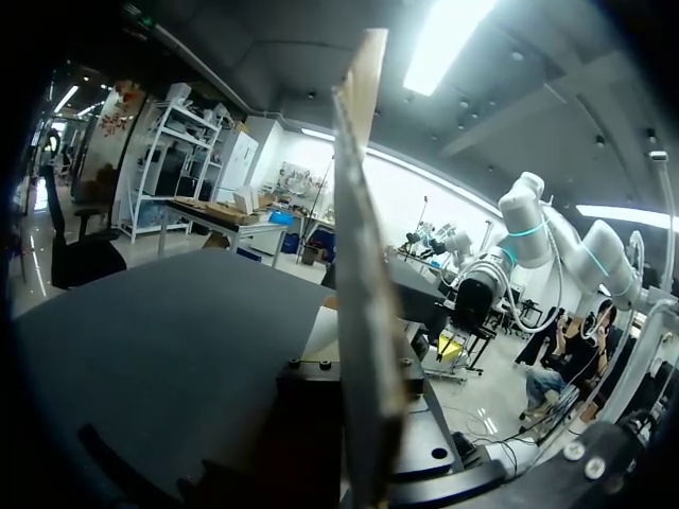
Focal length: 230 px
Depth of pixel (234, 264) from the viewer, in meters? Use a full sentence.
From the viewpoint of this photo, pixel (234, 264) is 0.630 m away.
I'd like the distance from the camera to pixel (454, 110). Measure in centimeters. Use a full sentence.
The camera is separated from pixel (454, 110) by 264.2 cm.
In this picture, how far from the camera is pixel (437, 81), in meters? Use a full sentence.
Seen from the camera, pixel (437, 81) lies at a depth of 1.381 m.
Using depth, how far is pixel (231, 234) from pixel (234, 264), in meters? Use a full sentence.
The vector from pixel (231, 234) to pixel (234, 264) has a length of 0.716 m.
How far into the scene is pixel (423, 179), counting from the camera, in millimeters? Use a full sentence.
The camera sees pixel (423, 179) at a depth of 4664 mm.
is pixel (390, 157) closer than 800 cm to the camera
yes
